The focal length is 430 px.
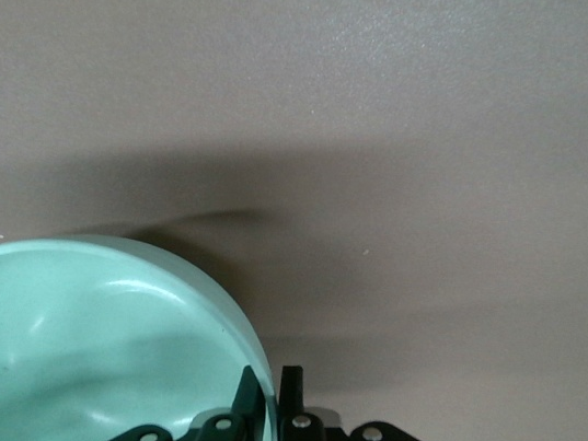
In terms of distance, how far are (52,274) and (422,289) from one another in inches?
5.86

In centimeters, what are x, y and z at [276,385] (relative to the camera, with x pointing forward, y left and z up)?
(18.7, 0.8, -7.4)

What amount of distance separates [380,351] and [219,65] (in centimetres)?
13.5

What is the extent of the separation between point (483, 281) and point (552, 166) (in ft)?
0.171

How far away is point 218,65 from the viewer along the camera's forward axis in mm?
156

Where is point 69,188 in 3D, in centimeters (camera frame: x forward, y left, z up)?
(17.1, 9.0, 1.3)

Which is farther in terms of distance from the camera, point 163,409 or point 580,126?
point 163,409

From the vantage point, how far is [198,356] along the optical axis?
18.2cm

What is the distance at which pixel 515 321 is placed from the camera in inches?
6.99

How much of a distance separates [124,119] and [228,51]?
0.155ft

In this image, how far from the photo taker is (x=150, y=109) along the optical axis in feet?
0.530

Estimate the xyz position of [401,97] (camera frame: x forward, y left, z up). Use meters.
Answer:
(0.157, -0.040, 0.045)

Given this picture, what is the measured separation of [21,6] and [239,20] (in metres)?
0.078

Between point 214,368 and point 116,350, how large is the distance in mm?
43

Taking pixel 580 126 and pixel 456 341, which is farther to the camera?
pixel 456 341

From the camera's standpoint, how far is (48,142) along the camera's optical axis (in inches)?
6.55

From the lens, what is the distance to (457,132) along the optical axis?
6.26 inches

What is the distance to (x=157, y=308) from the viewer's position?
179 mm

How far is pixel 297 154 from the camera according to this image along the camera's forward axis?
0.164m

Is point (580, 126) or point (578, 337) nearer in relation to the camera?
point (580, 126)

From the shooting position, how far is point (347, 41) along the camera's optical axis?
15.2 cm
